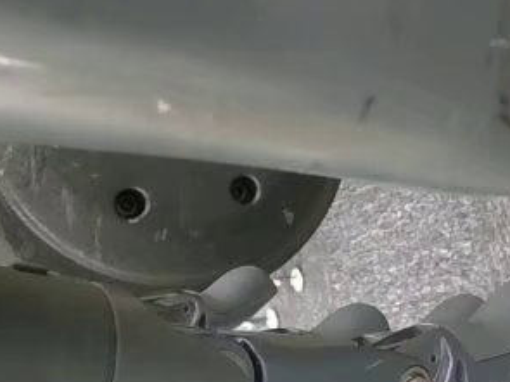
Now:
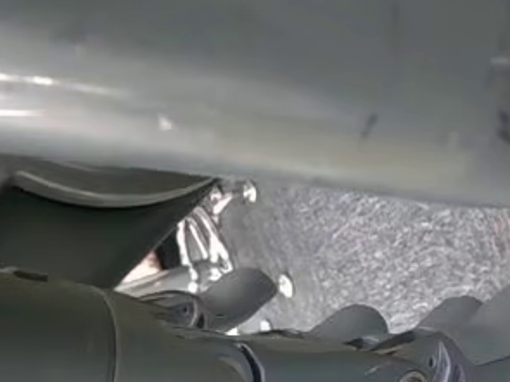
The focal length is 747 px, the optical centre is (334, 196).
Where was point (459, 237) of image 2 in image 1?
[475, 271]
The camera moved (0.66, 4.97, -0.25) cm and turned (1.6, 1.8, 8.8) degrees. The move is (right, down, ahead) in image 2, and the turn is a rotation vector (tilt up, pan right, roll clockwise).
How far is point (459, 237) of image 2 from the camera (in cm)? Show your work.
Match in image 1: (475, 271)
Lens distortion: small
Corrected for the turn = (475, 271) rotated by (-1.6, -1.8, -8.8) degrees = (463, 271)
Shift in y = 271 - 237 = 34 px
Pixels from centre = 271 - 196 = 75 px
Depth = (focal length * move down - pixels from centre * move ahead) / shift = (747 * 4.97 - 75 * (-0.25)) / 34 = (3712.59 - (-18.75)) / 34 = 3731.34 / 34 = 109.7 cm
